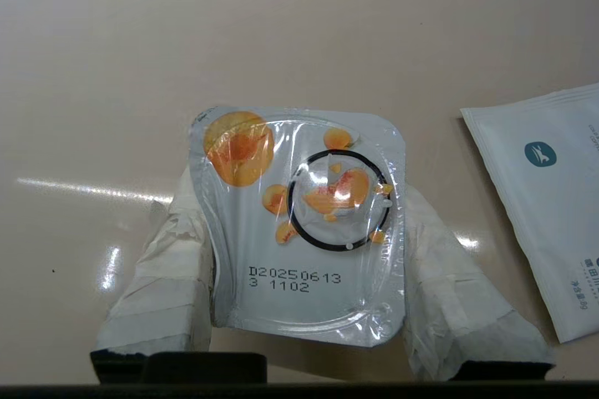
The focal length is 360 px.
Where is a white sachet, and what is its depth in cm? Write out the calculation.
Position in the image: (565, 205)
Edges: (541, 96), (587, 334)
Size in pixels = sqrt((587 - 541)**2 + (334 - 96)**2) = 242 px
Real size ~ 9.8 cm
Distance = focal length * real size / size in pixels = 360 * 9.8 / 242 = 14.6 cm
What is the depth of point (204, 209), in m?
0.105
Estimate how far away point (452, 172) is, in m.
0.158
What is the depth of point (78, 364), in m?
0.155
